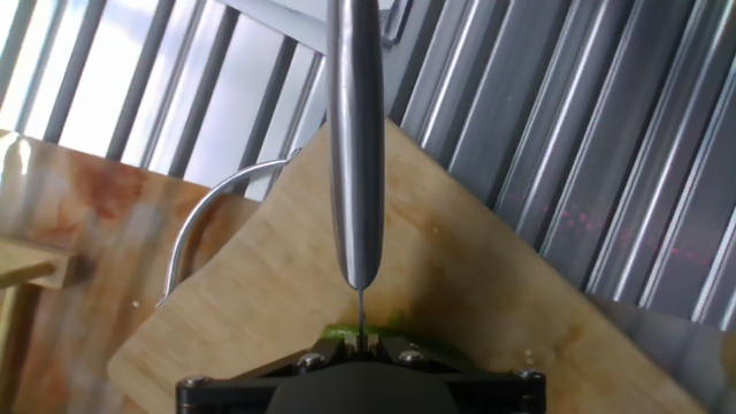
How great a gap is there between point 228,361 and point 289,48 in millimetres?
202

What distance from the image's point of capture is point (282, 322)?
32.5 cm

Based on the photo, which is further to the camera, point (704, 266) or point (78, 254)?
point (704, 266)

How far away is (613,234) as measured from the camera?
13.84 inches

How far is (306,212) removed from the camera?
323 mm

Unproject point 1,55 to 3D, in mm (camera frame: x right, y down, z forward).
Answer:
(-233, -92, 327)

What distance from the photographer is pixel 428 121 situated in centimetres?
34.2

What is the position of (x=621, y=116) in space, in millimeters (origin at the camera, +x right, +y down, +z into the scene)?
(167, -57, 348)

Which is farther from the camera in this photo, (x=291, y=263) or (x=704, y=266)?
(x=704, y=266)

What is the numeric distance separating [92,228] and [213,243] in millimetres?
76

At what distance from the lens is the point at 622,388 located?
33.8cm

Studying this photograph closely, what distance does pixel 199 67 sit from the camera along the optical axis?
33.3 centimetres

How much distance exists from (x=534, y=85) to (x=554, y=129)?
0.032 meters

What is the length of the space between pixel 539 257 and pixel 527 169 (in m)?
0.059

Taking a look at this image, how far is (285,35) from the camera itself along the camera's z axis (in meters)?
0.332

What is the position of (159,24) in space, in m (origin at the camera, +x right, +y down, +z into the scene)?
(-0.134, -0.112, 0.331)

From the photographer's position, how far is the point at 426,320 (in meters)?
0.330

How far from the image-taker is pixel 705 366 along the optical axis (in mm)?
359

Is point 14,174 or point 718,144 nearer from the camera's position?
point 14,174

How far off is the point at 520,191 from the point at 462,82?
82 mm

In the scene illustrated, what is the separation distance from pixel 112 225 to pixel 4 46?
131mm
